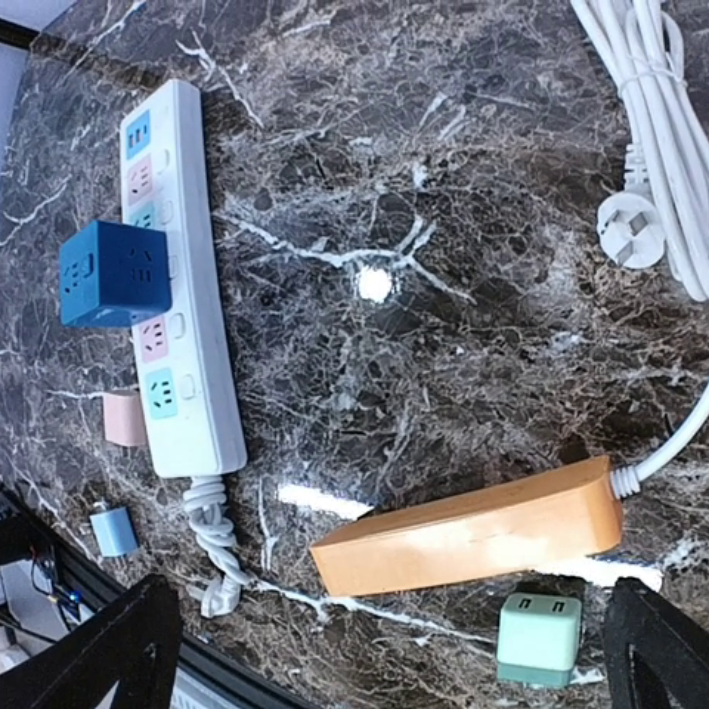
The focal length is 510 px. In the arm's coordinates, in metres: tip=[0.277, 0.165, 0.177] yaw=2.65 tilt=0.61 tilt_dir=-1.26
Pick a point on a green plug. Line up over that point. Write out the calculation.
Green plug: pixel (539, 627)
Going straight down, the gripper lands at: (547, 448)
Error right in the picture ≈ 0.007 m
Error up in the picture ≈ -0.088 m
Picture right, in the arm's axes = (cos(yaw), sin(yaw)) = (cos(2.65), sin(2.65)) = (-0.882, 0.472)
Picture up, in the arm's axes = (-sin(yaw), cos(yaw)) = (-0.472, -0.882)
Move = error right × picture right + error up × picture up = 0.007 × (-0.882, 0.472) + (-0.088) × (-0.472, -0.882) = (0.035, 0.081) m
New position = tip + move = (0.277, 0.165) + (0.035, 0.081) = (0.312, 0.246) m
Distance to move = √(0.035² + 0.081²) = 0.088 m
Already lined up (within 0.02 m)? 0.088 ≥ 0.02, so no
